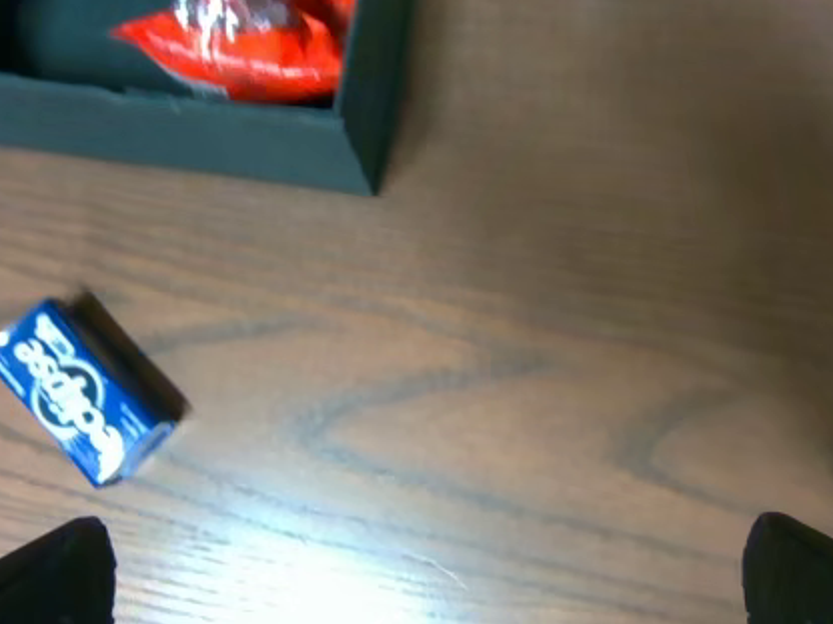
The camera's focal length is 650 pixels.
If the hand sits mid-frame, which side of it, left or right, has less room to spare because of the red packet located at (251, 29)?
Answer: left
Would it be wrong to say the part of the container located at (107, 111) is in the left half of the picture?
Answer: no
